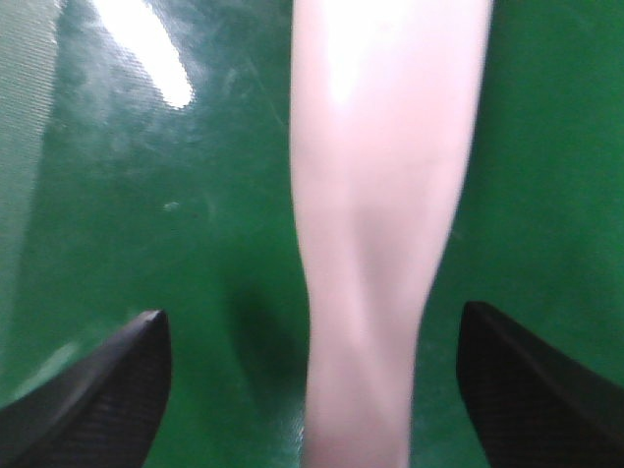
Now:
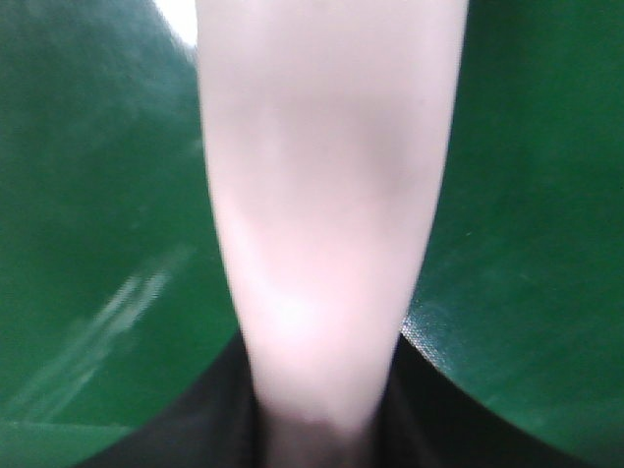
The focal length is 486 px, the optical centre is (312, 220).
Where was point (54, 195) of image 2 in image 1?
[90, 313]
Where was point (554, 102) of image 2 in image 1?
[549, 276]
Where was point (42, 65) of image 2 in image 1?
[107, 198]
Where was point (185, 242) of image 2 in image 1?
[208, 366]
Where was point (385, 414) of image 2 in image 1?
on the gripper
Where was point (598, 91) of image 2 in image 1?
[584, 272]
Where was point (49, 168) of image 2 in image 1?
[91, 288]
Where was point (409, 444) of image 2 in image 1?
on the gripper
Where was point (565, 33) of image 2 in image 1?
[560, 224]
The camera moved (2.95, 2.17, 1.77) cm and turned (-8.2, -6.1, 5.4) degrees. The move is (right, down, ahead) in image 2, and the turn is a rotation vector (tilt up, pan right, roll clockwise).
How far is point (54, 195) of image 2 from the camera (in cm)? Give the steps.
Match in image 1: (90, 313)
Lens distortion: small
Without the rotation = (90, 313) rotated by (8.2, 6.1, -5.4) degrees = (159, 257)
Disparity in x = 159 − 54 = 105 px
Pixels from centre = 159 − 312 = -153 px
Depth = (focal length × move right − pixels from centre × move ahead) / disparity = (486 × 2.95 − (-153) × 1.77) / 105 = (1433.7 − (-270.81)) / 105 = 1704.51 / 105 = 16.2 cm
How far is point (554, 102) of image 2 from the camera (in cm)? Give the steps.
Match in image 1: (549, 276)
Lens distortion: small
Without the rotation = (549, 276) rotated by (8.2, 6.1, -5.4) degrees = (617, 181)
Disparity in y = 181 − 102 = 79 px
Pixels from centre = 181 − 220 = -39 px
Depth = (focal length × move down − pixels from centre × move ahead) / disparity = (486 × 2.17 − (-39) × 1.77) / 79 = (1054.62 − (-69.03)) / 79 = 1123.65 / 79 = 14.2 cm
